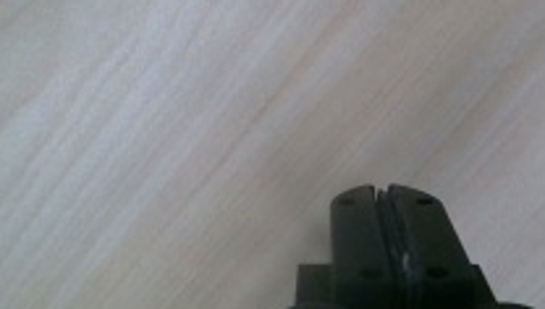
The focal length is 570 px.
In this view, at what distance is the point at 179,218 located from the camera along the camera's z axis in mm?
166

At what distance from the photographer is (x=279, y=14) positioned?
15.9cm

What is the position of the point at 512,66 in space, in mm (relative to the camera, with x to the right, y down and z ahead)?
(70, -26, 162)

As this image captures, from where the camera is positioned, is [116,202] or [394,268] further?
[116,202]

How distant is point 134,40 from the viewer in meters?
0.159

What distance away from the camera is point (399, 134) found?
6.47 inches

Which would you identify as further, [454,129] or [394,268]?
[454,129]

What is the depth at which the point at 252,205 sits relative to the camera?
0.166m

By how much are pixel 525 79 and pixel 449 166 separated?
3.4 cm

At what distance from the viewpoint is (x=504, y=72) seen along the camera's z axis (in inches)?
6.40

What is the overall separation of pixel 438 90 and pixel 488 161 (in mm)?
27

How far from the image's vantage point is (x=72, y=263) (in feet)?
0.549

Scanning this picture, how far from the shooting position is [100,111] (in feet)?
0.529

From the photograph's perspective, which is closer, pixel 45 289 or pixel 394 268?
pixel 394 268

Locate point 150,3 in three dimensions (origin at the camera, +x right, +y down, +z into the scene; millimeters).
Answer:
(-32, -40, 158)

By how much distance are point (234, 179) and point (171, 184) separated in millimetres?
18

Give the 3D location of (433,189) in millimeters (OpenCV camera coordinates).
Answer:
(49, 11, 167)

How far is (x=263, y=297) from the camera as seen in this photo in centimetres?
17.0

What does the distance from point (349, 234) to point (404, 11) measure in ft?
0.278

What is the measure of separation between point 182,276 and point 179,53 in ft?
0.209

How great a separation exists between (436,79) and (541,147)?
0.129 feet
